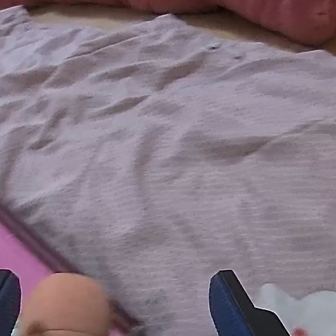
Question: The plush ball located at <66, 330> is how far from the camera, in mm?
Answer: Estimated at 119 mm.

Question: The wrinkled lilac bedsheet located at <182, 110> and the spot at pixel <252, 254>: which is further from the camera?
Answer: The farther one is the wrinkled lilac bedsheet located at <182, 110>.

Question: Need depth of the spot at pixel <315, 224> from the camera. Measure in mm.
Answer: Close to 198 mm.

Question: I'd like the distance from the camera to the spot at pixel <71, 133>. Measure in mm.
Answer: 304 mm, roughly.

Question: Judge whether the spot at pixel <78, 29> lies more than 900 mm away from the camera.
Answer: No

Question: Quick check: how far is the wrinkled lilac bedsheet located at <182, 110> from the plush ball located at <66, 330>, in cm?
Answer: Looks like 20.5 cm.

